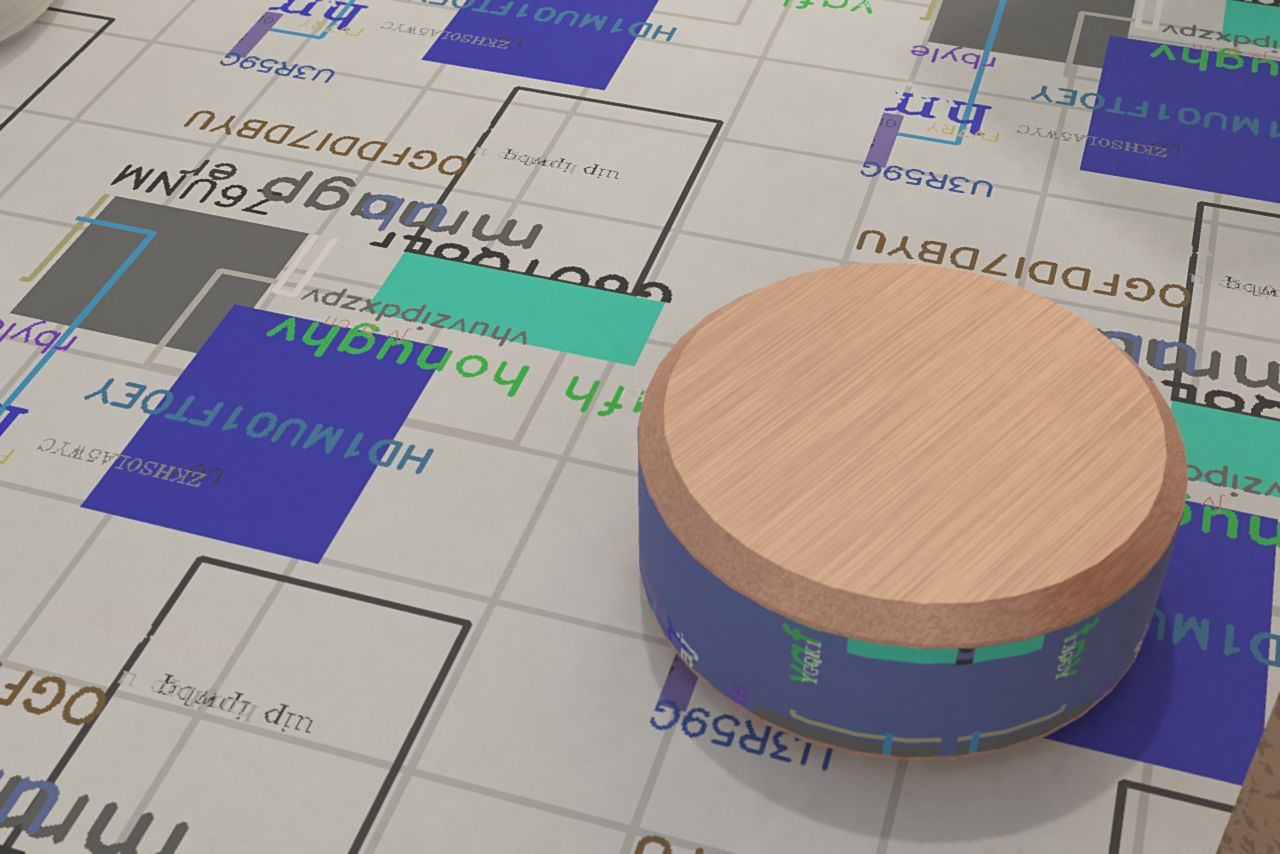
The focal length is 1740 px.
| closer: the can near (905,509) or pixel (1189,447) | the can near (905,509) |
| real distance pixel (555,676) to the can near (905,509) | 6.3 centimeters |
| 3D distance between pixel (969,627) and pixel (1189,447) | 9.4 centimeters |
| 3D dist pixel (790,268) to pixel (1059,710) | 12.4 centimeters |
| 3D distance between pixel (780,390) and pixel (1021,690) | 5.9 centimeters |
